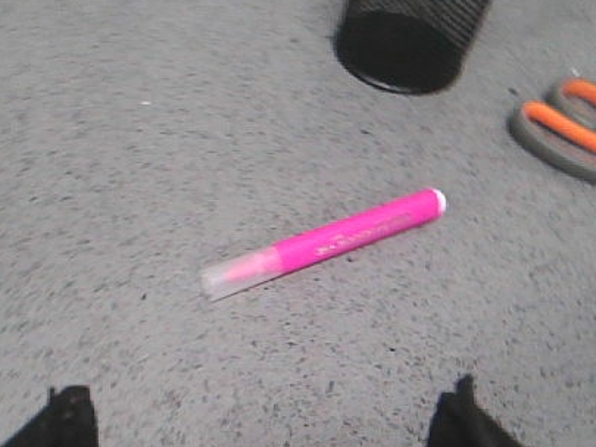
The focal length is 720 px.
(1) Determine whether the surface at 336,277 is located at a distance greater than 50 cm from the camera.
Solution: No.
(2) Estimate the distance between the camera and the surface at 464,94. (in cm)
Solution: Approximately 44.3 cm.
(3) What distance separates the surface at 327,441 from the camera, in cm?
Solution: Approximately 29.1 cm.
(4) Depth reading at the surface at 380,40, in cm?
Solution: Approximately 42.1 cm.
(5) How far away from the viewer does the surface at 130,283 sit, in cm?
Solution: Approximately 32.4 cm.
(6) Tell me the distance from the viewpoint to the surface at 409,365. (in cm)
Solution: Approximately 31.9 cm.
